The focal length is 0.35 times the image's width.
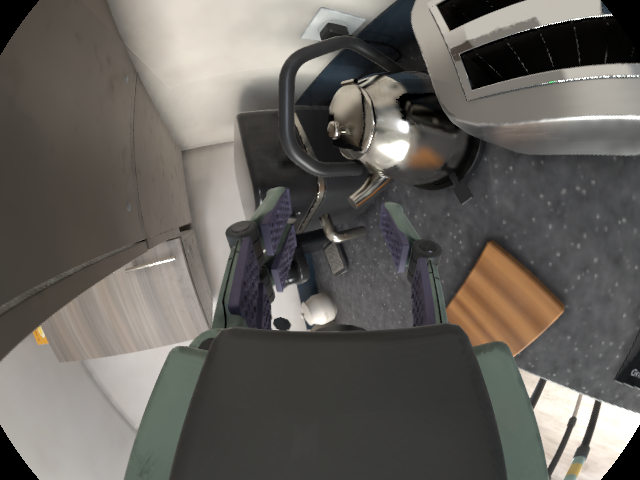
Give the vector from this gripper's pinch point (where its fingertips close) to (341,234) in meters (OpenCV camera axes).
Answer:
(0.038, -0.006, 0.362)

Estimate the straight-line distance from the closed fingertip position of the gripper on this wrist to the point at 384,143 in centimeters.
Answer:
16.3

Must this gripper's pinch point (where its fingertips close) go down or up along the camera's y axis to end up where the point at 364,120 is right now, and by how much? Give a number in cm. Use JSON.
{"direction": "up", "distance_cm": 13.0}

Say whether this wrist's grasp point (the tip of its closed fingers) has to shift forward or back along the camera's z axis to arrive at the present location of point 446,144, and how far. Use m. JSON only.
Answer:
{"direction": "forward", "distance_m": 0.105}

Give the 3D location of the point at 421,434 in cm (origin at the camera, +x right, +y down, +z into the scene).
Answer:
(0.8, 1.6, 1.2)

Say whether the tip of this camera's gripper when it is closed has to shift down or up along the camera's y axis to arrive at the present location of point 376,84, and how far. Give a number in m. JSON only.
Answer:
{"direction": "up", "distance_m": 0.181}

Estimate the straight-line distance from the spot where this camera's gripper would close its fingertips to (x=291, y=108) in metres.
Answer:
0.167

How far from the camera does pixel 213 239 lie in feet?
2.794

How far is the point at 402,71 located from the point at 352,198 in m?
0.208

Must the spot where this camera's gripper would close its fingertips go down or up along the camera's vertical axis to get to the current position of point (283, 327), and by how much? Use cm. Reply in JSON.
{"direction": "down", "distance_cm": 1.8}

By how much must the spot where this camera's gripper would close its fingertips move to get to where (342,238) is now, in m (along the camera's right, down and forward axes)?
(0.040, 0.003, 0.362)

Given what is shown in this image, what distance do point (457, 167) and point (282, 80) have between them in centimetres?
26.8

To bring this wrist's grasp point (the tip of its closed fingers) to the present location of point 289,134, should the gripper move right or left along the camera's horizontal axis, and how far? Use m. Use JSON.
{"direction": "left", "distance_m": 0.044}

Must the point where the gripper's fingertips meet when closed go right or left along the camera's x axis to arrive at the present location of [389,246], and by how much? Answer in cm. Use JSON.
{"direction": "right", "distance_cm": 2.9}

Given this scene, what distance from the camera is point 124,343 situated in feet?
1.494

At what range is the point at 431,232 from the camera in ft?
1.318

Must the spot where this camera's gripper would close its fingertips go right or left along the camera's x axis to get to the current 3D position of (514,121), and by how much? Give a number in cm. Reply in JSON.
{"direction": "right", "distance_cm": 11.7}

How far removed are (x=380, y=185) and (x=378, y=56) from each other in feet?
0.628

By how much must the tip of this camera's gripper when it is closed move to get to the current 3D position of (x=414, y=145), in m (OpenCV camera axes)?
(0.103, -0.107, 0.102)

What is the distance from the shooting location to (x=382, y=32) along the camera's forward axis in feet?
0.871
